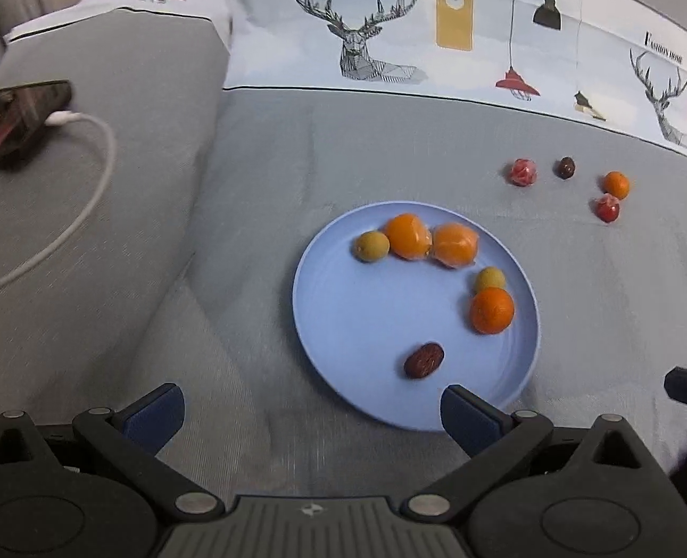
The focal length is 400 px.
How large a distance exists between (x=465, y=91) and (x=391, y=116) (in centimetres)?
14.7

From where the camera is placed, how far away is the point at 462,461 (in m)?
0.256

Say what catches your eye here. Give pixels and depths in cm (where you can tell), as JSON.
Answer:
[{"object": "dark round fruit", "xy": [564, 166], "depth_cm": 42.2}, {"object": "wrapped red fruit", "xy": [523, 172], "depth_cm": 40.4}, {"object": "bare orange", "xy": [492, 311], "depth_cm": 29.4}, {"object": "yellow-green fruit", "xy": [373, 247], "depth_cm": 32.5}, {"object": "dark red date", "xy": [424, 360], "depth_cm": 27.3}, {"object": "white cable", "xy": [65, 235]}]

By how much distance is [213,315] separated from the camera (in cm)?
29.9

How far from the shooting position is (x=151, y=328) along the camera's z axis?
0.806 ft

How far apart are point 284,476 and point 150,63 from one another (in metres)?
0.343

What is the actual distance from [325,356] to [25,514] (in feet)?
0.797

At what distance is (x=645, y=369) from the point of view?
0.299 meters

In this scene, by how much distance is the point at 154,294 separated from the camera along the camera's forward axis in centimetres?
22.5

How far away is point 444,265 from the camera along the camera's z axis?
0.340 m

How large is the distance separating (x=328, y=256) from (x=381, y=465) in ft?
0.555

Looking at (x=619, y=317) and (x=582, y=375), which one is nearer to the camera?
(x=582, y=375)

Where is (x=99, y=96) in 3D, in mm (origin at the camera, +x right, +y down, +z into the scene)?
(-176, -136, 227)

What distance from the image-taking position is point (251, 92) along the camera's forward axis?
460 mm

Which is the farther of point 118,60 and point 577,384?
point 577,384

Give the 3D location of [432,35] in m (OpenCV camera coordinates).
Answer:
(0.143, -0.375, 0.518)

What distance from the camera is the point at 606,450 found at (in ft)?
0.259

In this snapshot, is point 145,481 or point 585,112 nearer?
point 145,481
